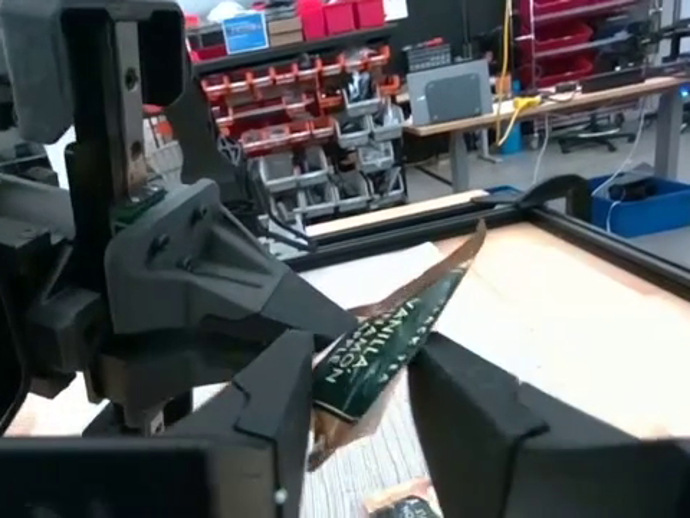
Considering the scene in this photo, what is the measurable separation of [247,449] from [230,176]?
0.49 metres

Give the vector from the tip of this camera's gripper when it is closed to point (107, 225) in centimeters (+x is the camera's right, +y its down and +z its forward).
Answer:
(-7.4, -2.9, 2.3)

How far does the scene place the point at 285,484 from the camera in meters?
0.07

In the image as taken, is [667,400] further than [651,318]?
No

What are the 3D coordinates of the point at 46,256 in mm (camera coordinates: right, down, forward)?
(-88, -1, 130)

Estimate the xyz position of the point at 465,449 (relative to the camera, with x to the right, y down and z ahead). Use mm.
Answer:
(19, 30, 75)

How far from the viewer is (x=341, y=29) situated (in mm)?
1977

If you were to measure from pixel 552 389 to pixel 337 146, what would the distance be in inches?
74.61

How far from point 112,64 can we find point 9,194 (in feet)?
0.24

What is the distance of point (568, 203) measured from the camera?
601 mm

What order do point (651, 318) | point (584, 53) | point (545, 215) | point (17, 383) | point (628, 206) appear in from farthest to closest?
1. point (584, 53)
2. point (628, 206)
3. point (545, 215)
4. point (651, 318)
5. point (17, 383)

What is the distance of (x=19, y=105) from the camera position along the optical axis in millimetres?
103

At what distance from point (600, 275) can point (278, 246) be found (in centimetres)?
36.0

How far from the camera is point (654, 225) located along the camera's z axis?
2481mm

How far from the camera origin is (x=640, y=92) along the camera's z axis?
7.528 ft

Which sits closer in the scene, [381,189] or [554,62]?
[381,189]

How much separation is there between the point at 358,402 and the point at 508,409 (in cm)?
3.1

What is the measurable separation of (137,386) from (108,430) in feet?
0.14

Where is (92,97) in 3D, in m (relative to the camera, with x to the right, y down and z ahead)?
(-0.066, -0.042, 0.116)

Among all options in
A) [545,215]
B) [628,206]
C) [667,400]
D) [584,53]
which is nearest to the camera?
[667,400]

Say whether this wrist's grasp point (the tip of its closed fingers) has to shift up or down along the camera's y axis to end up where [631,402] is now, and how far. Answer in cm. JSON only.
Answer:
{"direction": "down", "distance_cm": 6.9}

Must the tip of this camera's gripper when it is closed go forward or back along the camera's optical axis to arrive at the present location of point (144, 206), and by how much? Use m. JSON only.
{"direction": "forward", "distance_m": 0.025}

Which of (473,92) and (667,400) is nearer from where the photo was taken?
(667,400)

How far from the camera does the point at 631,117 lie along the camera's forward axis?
3743mm

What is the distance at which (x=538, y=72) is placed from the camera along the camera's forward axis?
3863 mm

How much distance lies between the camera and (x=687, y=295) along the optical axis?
0.38 metres

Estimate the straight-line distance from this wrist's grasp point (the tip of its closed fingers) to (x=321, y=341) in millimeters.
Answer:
33
